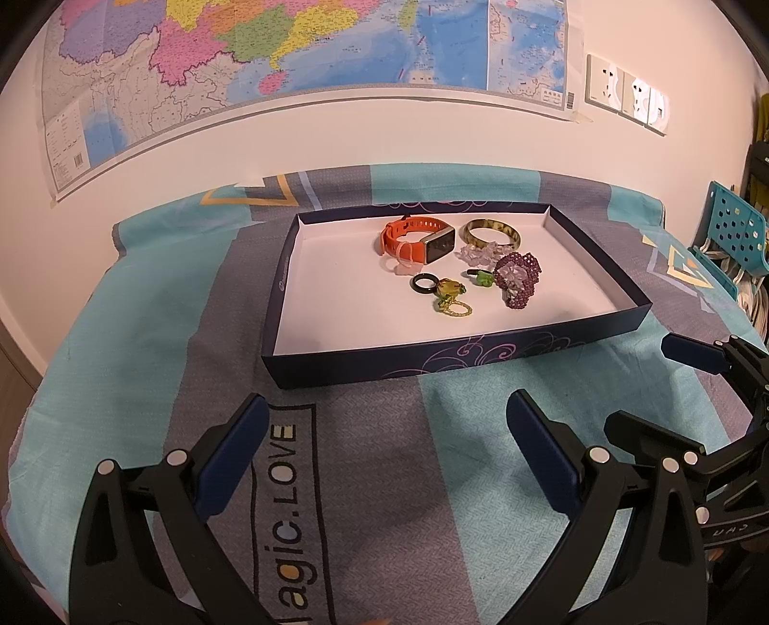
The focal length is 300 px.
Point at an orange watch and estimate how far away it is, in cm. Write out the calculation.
Position in the image: (441, 237)
Endpoints: (380, 239), (454, 239)
Apparent size = 454 − 380 = 74 px
Physical size ≈ 6.9 cm
Depth = focal length × physical size ÷ apparent size = 300 × 6.9 ÷ 74 = 28.0 cm
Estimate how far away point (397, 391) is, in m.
0.17
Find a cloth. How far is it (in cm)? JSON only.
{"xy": [420, 511], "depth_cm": 11.9}
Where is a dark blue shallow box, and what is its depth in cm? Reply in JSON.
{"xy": [303, 368], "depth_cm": 15.8}
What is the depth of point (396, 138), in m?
0.34
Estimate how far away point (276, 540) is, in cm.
10.4
